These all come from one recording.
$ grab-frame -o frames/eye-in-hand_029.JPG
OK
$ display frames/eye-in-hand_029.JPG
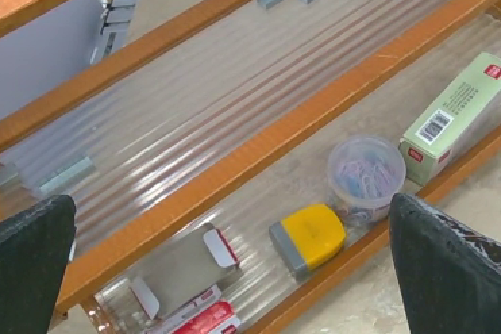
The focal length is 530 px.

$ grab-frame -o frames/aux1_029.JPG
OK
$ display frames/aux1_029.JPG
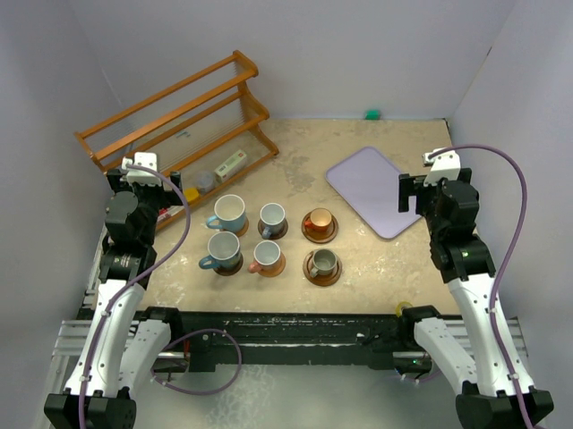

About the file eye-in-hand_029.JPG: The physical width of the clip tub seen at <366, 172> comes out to 5.7 centimeters.
